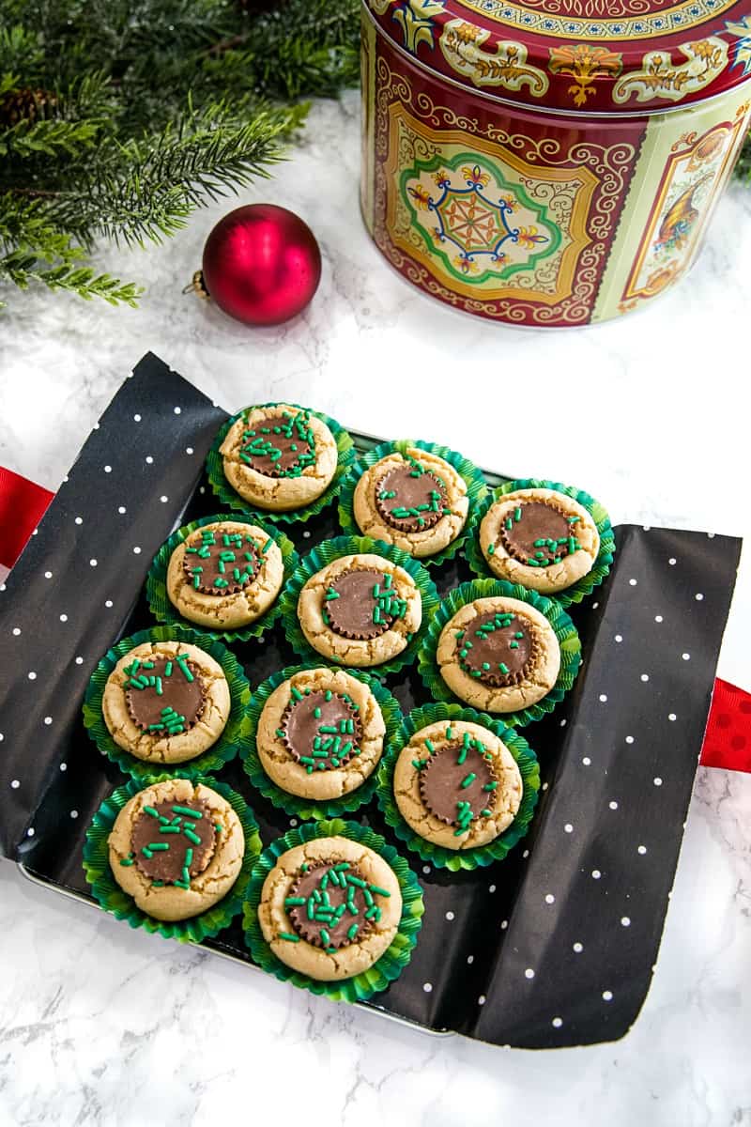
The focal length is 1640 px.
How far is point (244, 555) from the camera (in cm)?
61.6
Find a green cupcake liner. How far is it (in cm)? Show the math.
Location: (389, 956)
Edges: (269, 847), (400, 974)
Size in pixels = sqrt((400 - 269)**2 + (974 - 847)**2) = 182 px
Real size ~ 6.2 cm
Depth = focal length * real size / size in pixels = 1640 * 6.2 / 182 = 55.9 cm
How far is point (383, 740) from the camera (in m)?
0.595
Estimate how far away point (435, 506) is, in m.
0.624
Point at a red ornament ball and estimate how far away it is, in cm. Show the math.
Location: (261, 264)
Edges: (257, 204), (266, 323)
Size in pixels = sqrt((266 - 257)**2 + (323 - 204)**2) = 119 px
Real size ~ 4.9 cm
Depth = focal length * real size / size in pixels = 1640 * 4.9 / 119 = 67.5 cm
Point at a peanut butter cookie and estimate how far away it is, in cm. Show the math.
Location: (330, 907)
Edges: (281, 958), (379, 856)
Size in pixels = sqrt((379 - 281)**2 + (958 - 856)**2) = 141 px
Real size ~ 4.8 cm
Depth = focal length * real size / size in pixels = 1640 * 4.8 / 141 = 55.8 cm
